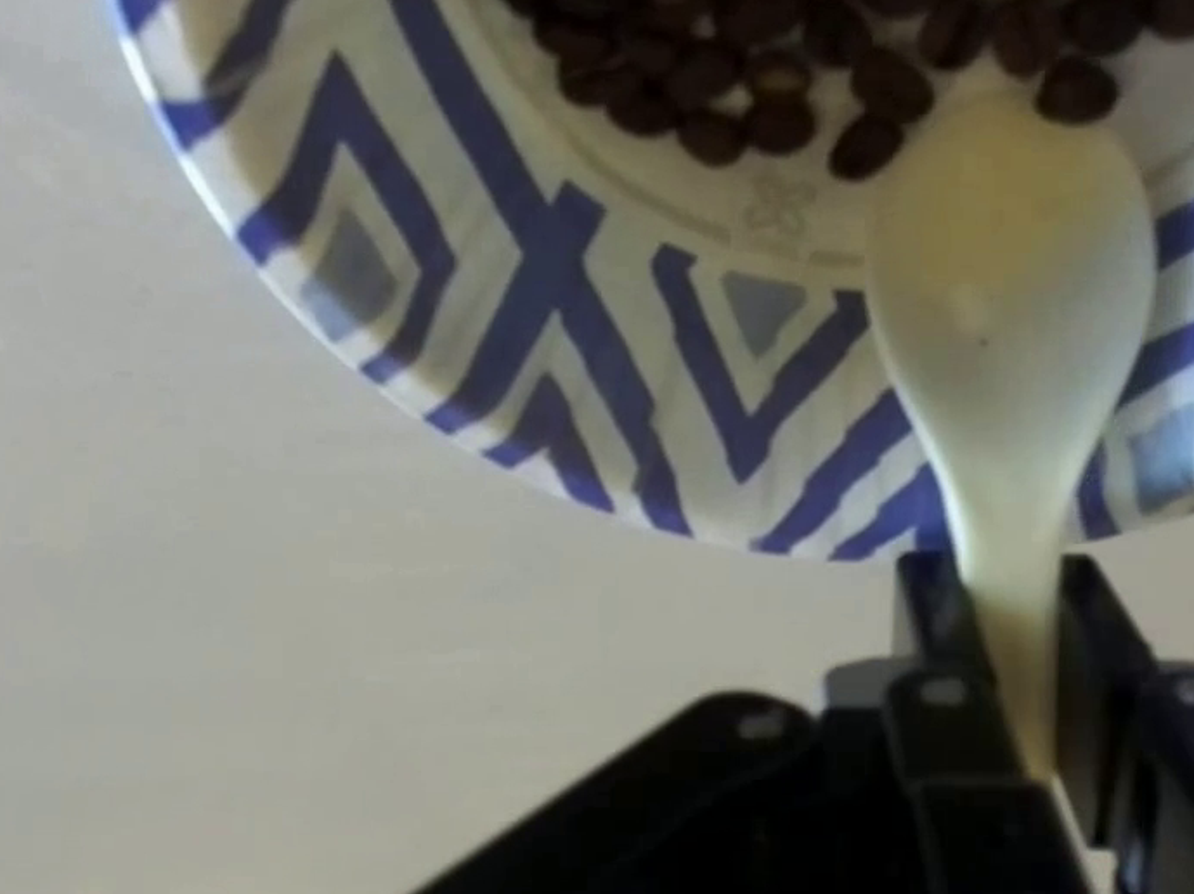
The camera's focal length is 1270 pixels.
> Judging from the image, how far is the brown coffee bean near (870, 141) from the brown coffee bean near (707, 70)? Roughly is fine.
2 centimeters.
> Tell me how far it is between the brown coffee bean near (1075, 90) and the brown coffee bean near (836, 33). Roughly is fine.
3 centimeters.
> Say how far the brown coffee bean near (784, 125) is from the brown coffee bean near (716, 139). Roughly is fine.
1 centimeter.
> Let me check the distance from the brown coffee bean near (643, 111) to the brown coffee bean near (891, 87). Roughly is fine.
3 centimeters.
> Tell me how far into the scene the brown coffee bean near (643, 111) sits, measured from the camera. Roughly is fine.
16 centimeters.
